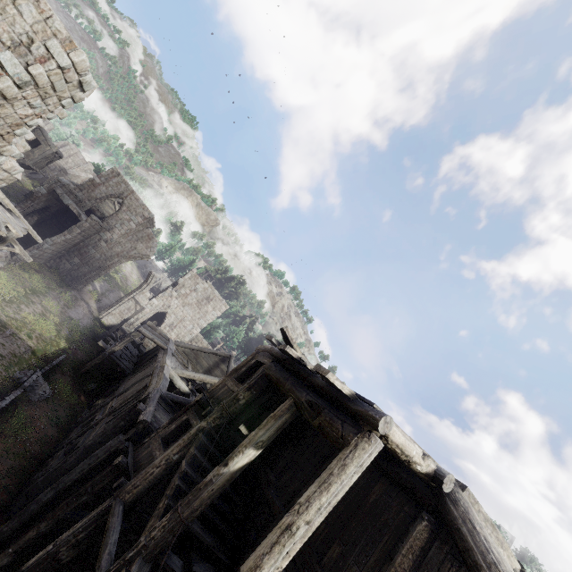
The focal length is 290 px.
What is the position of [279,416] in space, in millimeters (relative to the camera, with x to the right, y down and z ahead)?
(-152, 2976, 6500)

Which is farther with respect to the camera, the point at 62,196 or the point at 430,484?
the point at 62,196

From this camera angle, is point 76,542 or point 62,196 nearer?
point 76,542

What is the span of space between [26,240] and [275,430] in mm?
32114

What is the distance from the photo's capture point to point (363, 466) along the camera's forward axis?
15.0 ft

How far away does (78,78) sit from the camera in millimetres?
8883

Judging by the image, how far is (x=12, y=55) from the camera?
752 centimetres

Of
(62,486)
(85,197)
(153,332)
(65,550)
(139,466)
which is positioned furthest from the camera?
(85,197)

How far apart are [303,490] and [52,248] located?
92.4 feet

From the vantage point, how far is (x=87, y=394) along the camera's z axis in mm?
18922

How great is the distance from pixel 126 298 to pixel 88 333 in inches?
244

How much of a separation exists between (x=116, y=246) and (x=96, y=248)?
5.79ft

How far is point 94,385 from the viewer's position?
1944 cm

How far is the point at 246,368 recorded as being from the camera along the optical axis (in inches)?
398

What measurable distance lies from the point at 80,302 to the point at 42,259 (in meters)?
4.88

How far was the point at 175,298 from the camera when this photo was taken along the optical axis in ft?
106

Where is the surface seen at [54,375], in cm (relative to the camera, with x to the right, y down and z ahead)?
(-1406, 547, 1741)

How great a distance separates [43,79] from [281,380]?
10.7 m

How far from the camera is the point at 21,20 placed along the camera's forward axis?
24.9 ft

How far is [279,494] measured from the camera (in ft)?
24.4

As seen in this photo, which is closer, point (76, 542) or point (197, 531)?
point (197, 531)

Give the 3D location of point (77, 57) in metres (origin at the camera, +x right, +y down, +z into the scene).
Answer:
(-5.93, -6.49, 8.12)

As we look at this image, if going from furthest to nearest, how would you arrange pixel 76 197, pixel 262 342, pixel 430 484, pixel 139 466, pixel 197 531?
pixel 262 342 > pixel 76 197 > pixel 139 466 > pixel 197 531 > pixel 430 484
